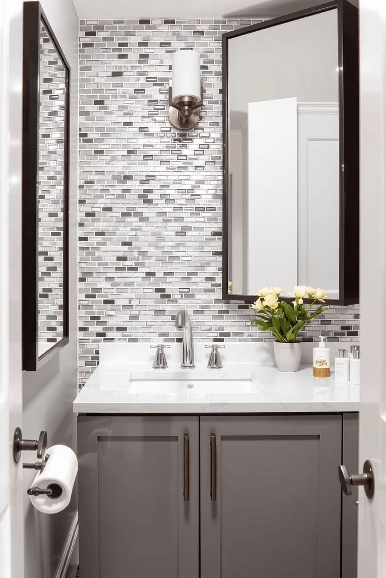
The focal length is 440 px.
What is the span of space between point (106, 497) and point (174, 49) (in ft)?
5.95

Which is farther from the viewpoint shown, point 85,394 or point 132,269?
point 132,269

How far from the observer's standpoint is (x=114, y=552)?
4.60 feet

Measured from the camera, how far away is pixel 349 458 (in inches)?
55.2

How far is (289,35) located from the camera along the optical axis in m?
1.79

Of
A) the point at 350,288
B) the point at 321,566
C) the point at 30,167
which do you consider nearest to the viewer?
the point at 30,167

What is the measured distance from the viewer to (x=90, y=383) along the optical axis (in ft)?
5.32

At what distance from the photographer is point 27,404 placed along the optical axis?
1.29m

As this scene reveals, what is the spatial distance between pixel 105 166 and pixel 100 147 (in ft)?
0.28

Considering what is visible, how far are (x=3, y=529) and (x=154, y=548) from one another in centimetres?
87

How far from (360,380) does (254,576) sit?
3.31 feet

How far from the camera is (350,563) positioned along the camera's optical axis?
1401 mm

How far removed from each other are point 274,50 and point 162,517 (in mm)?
1816

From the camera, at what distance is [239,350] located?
1.96 meters

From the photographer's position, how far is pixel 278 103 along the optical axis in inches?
71.3

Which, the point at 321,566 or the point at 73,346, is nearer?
the point at 321,566

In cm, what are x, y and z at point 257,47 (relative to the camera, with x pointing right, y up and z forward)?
(27, 101, 184)

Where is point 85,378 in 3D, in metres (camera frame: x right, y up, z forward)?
(-0.48, -0.40, 1.97)

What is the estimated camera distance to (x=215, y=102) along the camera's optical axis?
1945mm

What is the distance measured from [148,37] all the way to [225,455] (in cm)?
175

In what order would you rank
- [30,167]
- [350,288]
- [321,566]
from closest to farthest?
[30,167] → [321,566] → [350,288]

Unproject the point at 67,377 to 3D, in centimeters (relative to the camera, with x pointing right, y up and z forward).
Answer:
(-51, -36, 178)

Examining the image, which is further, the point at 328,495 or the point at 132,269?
the point at 132,269
